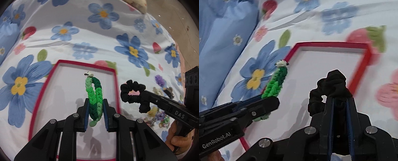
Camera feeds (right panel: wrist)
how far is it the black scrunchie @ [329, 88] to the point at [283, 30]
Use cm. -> 41.9 cm
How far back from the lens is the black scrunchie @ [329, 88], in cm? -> 13.6 cm
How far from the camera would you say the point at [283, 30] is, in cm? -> 50.4 cm
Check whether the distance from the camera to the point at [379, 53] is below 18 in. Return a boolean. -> true
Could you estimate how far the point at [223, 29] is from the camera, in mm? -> 632 mm
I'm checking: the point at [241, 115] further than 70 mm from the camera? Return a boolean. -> true
